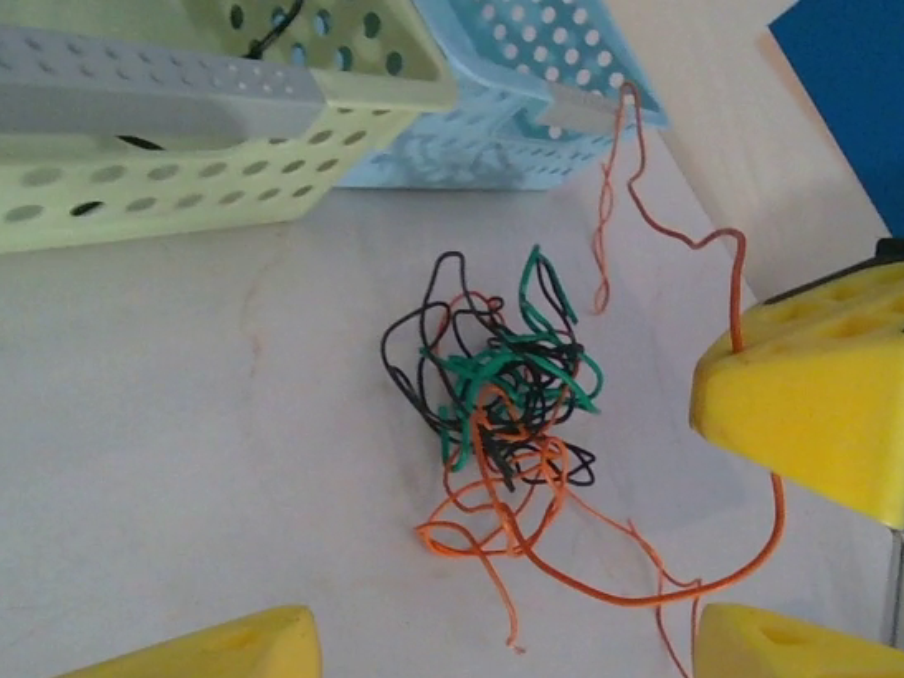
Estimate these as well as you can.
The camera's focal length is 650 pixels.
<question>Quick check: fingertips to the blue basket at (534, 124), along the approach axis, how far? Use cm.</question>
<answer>23.6 cm</answer>
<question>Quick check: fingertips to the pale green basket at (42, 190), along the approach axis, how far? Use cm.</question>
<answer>8.3 cm</answer>
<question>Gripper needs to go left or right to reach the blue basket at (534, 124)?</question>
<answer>right</answer>
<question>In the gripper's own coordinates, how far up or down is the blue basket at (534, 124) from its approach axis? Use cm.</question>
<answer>up 5.6 cm</answer>
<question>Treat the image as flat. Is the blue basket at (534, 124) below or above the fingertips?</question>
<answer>above</answer>
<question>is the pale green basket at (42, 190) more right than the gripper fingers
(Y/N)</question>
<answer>N</answer>
